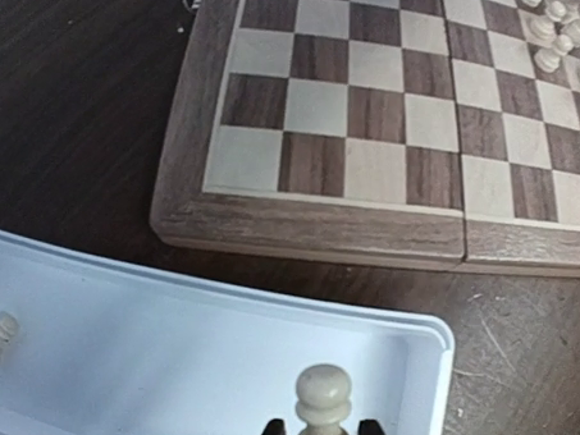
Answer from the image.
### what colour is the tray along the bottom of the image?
white, slightly bluish

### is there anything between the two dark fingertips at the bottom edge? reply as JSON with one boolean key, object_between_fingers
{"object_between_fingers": true}

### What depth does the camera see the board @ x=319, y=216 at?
That's 18.8 centimetres.

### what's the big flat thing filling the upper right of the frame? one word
Chessboard

